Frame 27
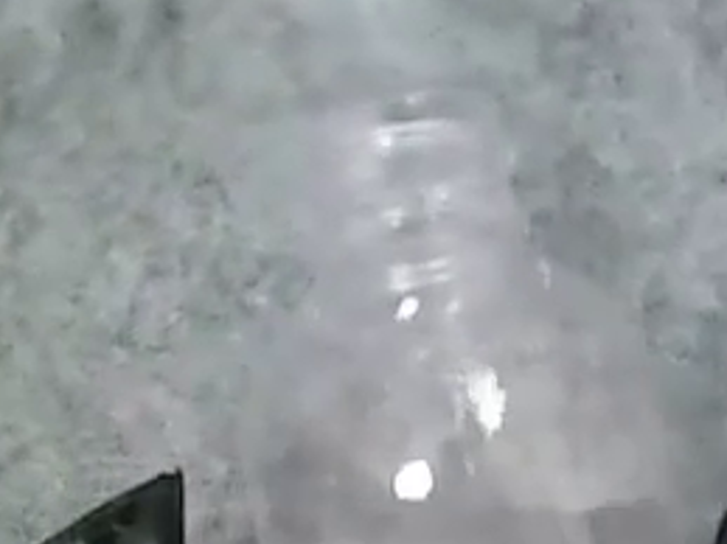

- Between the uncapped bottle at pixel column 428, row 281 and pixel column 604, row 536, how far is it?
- 4.1 cm
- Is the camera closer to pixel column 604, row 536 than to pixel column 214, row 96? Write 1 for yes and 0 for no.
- 0
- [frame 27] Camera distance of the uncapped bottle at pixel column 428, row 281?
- 14.1 cm
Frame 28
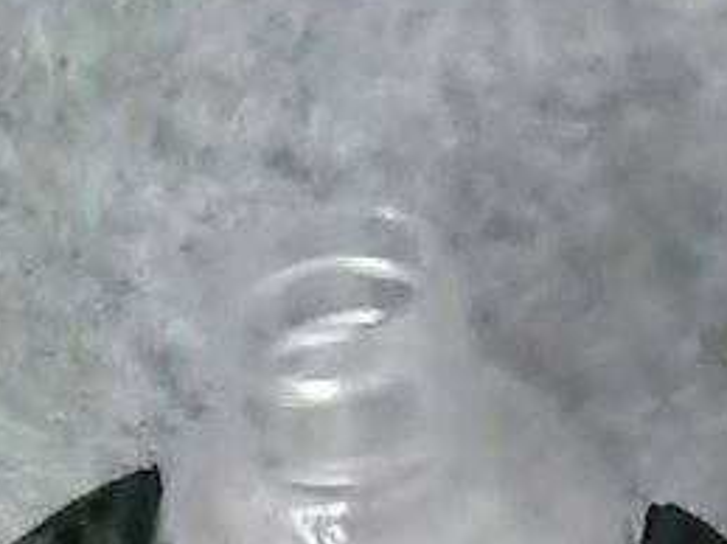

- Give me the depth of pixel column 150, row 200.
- 12.0 cm
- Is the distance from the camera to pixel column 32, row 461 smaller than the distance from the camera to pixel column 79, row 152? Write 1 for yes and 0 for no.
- 0
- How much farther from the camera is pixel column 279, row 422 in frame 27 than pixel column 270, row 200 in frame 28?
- 2.8 cm
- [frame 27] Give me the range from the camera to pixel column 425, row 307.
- 14.2 cm
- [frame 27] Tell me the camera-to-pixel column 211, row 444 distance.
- 14.7 cm
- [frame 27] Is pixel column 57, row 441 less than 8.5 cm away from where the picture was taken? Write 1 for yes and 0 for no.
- 0
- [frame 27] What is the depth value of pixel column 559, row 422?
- 14.9 cm
